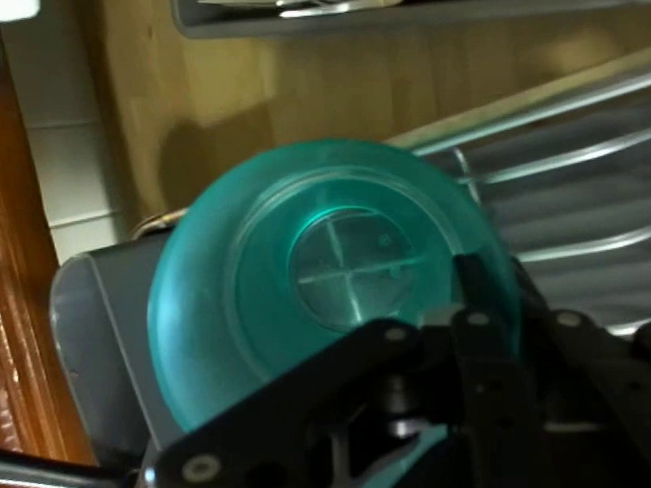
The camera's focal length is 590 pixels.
Taking pixel (528, 30) as the closer one, how much farther is pixel (3, 169)? Tell me briefly.
=> 6.2cm behind.
Which of these two is further from the camera: pixel (511, 17), pixel (126, 77)? Tell me briefly.
=> Pixel (126, 77), I'd say.
Which one is more distant from the lens: pixel (10, 240) or pixel (636, 26)? Answer in a sentence.
=> Pixel (10, 240) is further away.
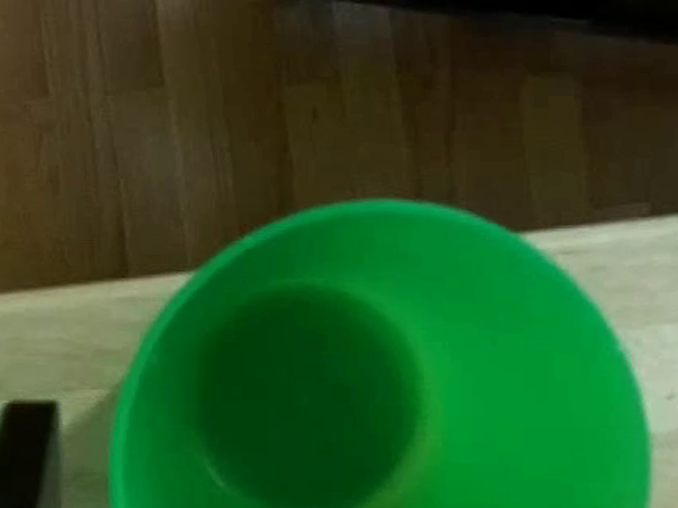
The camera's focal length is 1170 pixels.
Taking the green cup at (395, 427) as the closer one, how much farther is pixel (477, 82)? Tell me briefly.
=> 92.2cm behind.
